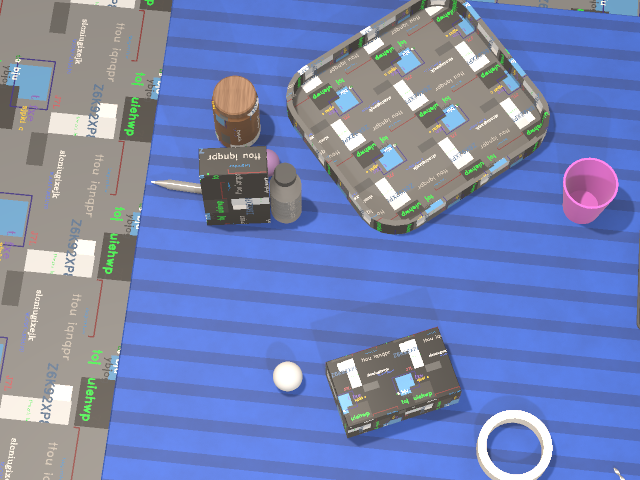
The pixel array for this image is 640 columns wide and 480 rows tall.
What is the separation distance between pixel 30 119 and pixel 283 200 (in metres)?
1.116

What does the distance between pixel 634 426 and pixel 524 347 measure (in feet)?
0.592

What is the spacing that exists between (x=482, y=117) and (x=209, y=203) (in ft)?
1.389

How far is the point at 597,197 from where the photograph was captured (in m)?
2.407

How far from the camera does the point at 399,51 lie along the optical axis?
2.492m

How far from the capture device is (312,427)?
230.1 centimetres

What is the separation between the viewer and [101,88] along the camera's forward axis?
10.904 feet

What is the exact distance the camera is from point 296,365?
2299 millimetres

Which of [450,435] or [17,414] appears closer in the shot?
[450,435]

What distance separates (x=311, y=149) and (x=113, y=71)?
1002 mm

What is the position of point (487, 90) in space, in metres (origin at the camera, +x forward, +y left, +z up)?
(2.471, -0.241, 0.215)

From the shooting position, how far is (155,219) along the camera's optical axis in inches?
94.64

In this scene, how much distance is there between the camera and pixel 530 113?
2.459 m

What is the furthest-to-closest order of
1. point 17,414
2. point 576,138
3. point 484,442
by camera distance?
point 17,414 > point 576,138 > point 484,442

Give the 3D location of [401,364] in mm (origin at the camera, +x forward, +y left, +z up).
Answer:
(2270, -108, -164)

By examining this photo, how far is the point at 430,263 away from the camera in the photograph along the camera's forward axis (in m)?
2.383

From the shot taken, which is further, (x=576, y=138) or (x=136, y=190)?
(x=136, y=190)

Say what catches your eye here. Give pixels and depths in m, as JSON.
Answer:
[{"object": "bottle", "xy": [285, 194], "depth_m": 2.309}, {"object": "ball", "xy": [287, 376], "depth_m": 2.285}]
